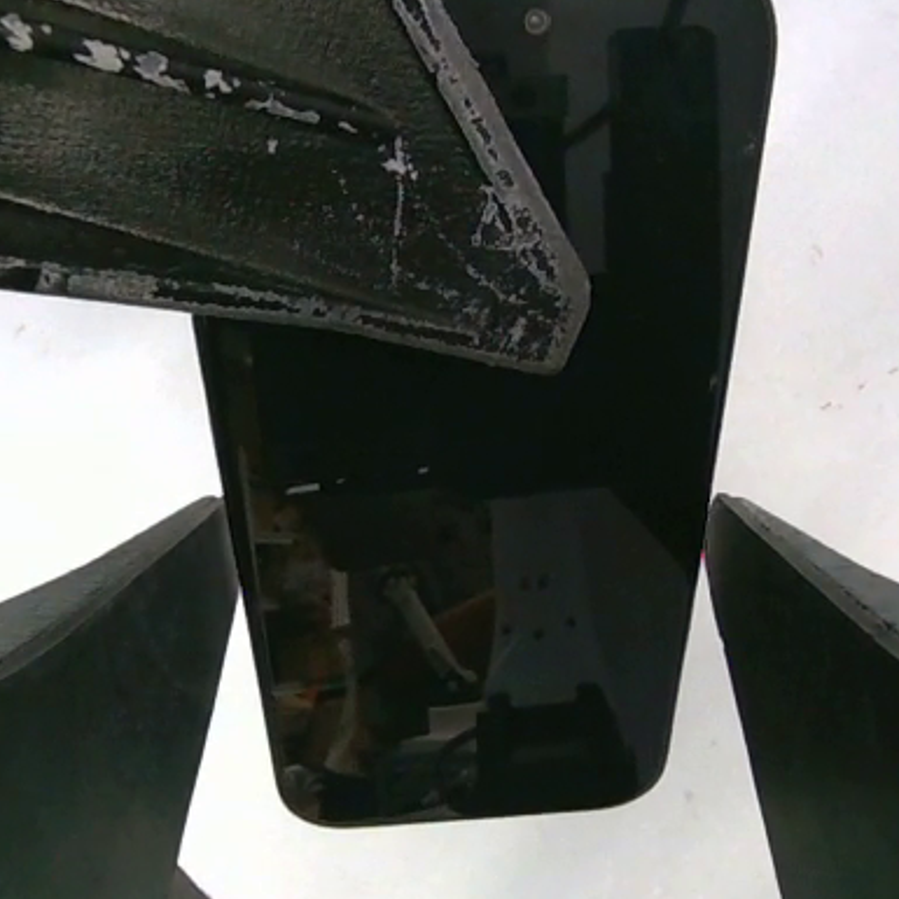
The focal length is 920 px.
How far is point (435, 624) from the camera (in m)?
0.14
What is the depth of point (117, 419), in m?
0.36
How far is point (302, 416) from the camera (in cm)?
12.6
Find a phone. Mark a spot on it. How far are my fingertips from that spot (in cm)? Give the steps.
Where the fingertips would meet: pixel (470, 519), depth ≈ 14.9 cm
Phone: pixel (470, 538), depth ≈ 13.7 cm
Ahead = object depth - fingertip depth = 13.7 - 14.9 = -1.2 cm
Right of the fingertips ≈ 0.0 cm
Down from the fingertips ≈ 0.1 cm
Distance = sqrt(ahead^2 + right^2 + down^2) = sqrt((-1.2)^2 + 0.0^2 + 0.1^2) = 1.2 cm
